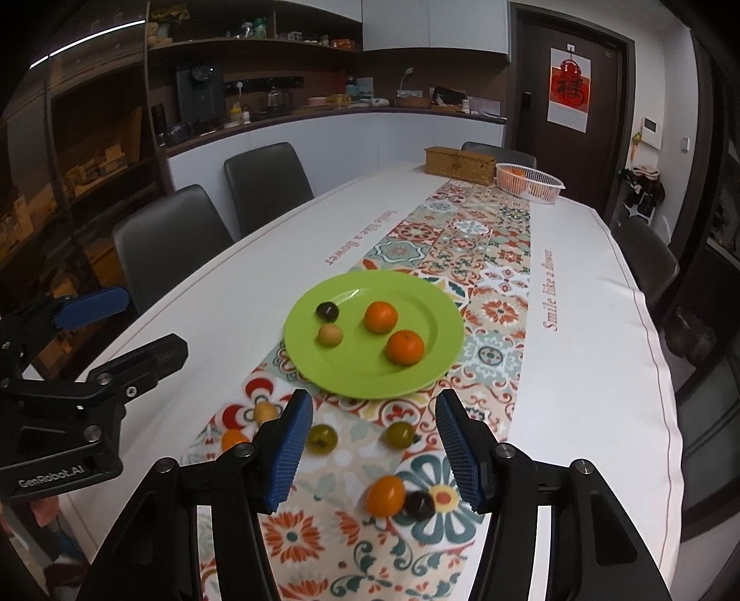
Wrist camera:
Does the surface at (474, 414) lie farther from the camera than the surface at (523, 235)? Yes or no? No
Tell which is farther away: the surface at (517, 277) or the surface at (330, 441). The surface at (517, 277)
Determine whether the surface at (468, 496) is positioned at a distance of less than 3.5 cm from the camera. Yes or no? No
